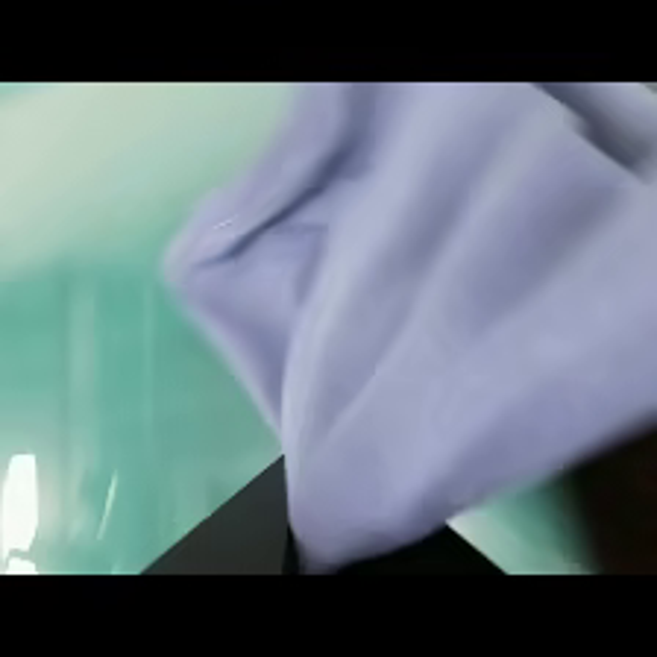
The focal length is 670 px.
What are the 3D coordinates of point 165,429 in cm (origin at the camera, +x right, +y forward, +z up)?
(-8.1, 45.4, -4.4)

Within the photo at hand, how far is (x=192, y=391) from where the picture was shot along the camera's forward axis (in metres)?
0.446

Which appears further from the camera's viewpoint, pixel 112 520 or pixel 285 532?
pixel 112 520

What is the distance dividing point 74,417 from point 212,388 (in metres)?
0.118

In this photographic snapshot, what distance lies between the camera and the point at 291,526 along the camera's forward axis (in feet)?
0.405

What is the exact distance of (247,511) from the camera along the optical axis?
126 millimetres

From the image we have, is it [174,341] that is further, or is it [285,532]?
[174,341]

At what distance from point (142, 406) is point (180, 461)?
1.92 inches

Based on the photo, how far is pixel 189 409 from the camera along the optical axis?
44.7 cm

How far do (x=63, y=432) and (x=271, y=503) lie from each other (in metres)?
0.394

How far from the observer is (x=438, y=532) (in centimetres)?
11.7

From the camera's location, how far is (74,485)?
1.582 ft

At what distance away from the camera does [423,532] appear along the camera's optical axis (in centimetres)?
12.0

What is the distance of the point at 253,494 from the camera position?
0.440ft

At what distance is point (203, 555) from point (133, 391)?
0.370 metres

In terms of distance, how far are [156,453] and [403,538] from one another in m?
0.357

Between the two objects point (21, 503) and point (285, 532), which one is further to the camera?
point (21, 503)

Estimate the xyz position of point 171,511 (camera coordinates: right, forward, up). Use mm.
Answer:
(-76, 447, -98)

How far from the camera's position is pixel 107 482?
47.1cm

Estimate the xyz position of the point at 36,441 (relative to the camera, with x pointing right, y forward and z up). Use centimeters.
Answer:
(-18.5, 50.0, -5.7)

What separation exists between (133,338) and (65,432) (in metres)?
0.089
